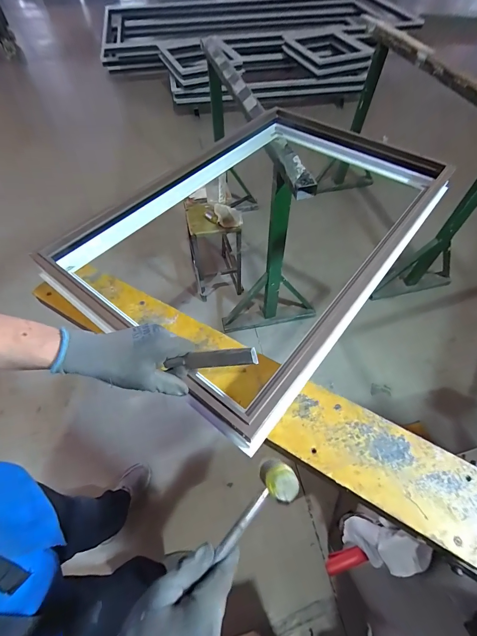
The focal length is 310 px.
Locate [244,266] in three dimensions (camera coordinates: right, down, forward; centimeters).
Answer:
(4.0, -35.5, 212.6)

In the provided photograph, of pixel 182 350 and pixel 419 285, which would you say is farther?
pixel 419 285

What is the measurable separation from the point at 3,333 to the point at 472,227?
205.9cm

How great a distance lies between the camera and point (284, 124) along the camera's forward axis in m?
0.94

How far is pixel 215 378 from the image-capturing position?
1.672 ft

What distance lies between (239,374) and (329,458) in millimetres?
183

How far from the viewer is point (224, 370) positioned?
51.9 centimetres

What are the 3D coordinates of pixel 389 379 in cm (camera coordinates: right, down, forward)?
(75.0, 30.5, 152.8)

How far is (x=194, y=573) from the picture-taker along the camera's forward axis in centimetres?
32.0

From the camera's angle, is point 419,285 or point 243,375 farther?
point 419,285

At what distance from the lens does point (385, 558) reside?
542 mm

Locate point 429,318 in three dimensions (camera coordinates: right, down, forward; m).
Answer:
(1.018, 0.004, 1.643)

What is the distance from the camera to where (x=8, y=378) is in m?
1.39

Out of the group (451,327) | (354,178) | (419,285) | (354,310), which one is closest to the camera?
(354,310)

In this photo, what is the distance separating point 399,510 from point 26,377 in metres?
1.56

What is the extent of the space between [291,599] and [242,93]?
1798 mm

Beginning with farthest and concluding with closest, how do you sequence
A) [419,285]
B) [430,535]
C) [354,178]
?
1. [354,178]
2. [419,285]
3. [430,535]

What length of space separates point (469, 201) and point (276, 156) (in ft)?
3.01

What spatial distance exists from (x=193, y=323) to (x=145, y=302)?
0.11 m

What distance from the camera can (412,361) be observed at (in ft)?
4.99

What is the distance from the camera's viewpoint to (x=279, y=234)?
116.2 cm

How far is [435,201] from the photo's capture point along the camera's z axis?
751 mm

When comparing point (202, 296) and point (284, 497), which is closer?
point (284, 497)
